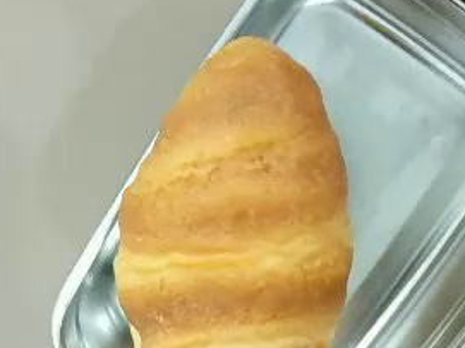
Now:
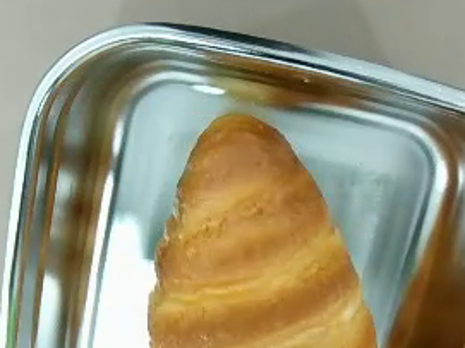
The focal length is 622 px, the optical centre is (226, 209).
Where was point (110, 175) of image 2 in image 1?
hidden
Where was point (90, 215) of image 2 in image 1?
hidden
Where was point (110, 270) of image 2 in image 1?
hidden
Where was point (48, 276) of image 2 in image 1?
hidden
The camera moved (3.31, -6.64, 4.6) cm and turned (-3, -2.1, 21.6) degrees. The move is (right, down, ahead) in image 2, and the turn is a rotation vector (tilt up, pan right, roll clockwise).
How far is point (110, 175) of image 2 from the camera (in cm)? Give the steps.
Match in image 1: hidden, so can't triangulate
Estimated depth ≈ 18.9 cm
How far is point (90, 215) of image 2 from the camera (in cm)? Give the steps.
Match in image 1: hidden, so can't triangulate
Estimated depth ≈ 18.8 cm
